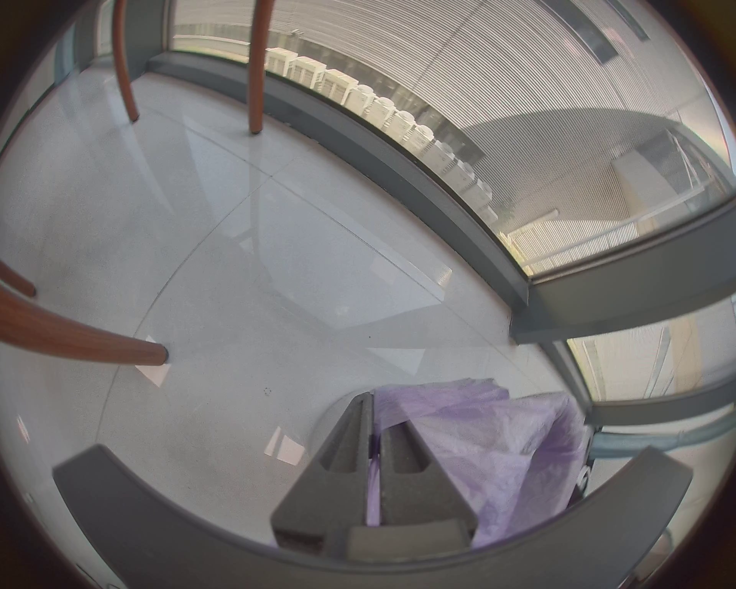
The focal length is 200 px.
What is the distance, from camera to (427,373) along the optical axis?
33.6cm

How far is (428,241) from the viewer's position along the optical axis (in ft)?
1.32

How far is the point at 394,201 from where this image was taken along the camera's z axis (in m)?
0.39

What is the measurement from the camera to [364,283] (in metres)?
0.32

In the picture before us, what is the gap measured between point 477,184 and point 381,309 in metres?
0.34

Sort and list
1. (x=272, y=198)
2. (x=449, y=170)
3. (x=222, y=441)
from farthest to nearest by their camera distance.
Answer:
1. (x=449, y=170)
2. (x=272, y=198)
3. (x=222, y=441)

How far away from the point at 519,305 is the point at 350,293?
46.7 cm

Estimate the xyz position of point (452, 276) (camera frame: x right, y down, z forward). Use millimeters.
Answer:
(183, -42, 412)

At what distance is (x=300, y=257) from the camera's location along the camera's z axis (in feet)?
0.94

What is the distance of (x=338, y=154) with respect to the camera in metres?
0.35

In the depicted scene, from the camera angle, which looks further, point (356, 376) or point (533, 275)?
point (533, 275)

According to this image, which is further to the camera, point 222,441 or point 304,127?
point 304,127

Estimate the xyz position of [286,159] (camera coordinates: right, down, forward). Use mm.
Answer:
(-149, -250, 310)

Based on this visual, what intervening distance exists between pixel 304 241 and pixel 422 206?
0.812ft

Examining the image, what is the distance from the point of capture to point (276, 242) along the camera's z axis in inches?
10.78

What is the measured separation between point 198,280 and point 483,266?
1.787 ft

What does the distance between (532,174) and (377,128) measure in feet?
1.10

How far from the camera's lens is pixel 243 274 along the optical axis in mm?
245

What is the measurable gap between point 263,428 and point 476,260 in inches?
20.05

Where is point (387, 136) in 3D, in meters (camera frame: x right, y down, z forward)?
(0.042, -0.340, 0.358)

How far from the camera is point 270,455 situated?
20.3 centimetres

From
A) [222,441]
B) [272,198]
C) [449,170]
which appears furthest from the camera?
[449,170]

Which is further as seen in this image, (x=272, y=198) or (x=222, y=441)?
(x=272, y=198)
